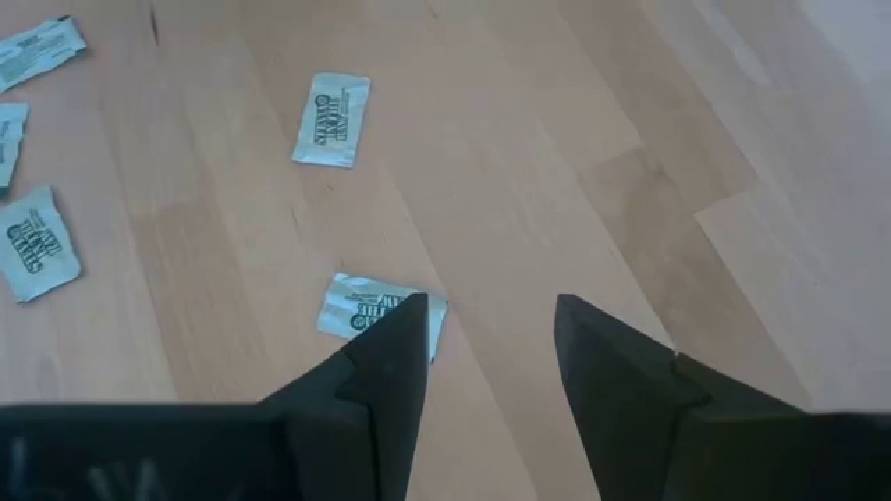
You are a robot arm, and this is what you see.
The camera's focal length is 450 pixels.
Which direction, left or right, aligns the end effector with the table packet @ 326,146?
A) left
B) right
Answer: A
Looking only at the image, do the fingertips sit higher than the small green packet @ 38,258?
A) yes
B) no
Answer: B
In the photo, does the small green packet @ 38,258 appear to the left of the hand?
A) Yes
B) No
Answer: A
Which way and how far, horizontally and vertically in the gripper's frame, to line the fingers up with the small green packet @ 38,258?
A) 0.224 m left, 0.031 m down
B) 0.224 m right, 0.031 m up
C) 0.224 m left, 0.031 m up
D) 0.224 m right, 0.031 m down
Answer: A
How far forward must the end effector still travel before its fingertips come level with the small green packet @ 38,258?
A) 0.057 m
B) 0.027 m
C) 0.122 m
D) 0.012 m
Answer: C
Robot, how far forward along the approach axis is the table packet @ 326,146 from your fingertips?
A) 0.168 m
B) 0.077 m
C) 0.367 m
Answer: A
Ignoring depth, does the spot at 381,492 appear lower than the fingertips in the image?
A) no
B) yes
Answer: B
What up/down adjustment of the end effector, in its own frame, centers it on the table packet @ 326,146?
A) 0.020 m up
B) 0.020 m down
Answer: A
